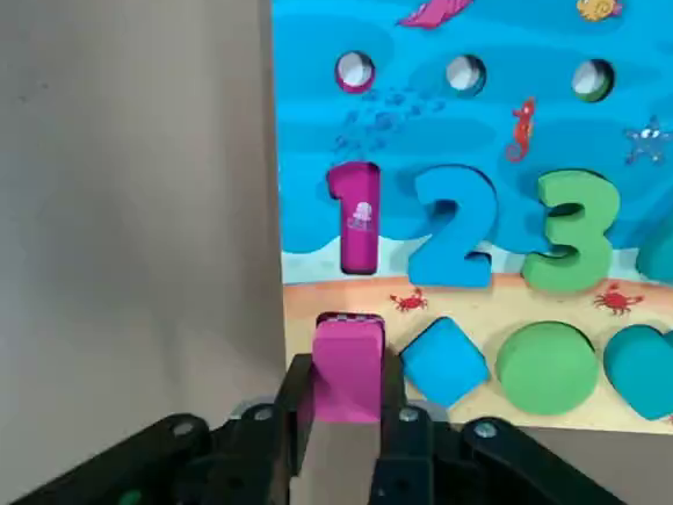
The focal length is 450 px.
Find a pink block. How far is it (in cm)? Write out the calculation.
Position in the image: (346, 347)
Edges: (348, 322), (348, 421)
Span in pixels = 421 - 322 = 99 px
Physical span ≈ 3.3 cm
Depth = focal length · physical span / span in pixels = 450 · 3.3 / 99 = 15.0 cm
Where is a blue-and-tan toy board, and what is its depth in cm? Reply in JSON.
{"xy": [508, 122], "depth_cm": 13.1}
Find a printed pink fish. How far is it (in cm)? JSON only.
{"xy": [444, 5], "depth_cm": 12.2}
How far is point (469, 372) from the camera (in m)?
0.152
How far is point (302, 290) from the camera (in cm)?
15.0
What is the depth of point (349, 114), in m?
0.132
